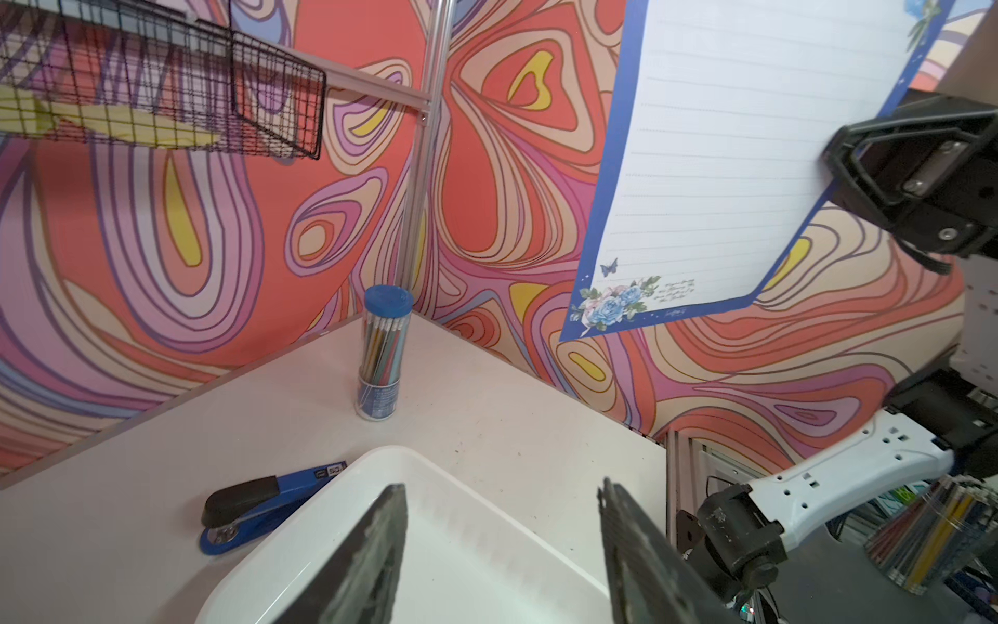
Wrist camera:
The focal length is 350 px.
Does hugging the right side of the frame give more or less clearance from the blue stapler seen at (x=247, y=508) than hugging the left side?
more
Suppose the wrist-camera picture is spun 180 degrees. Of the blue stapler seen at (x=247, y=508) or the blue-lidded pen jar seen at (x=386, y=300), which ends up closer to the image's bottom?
the blue-lidded pen jar
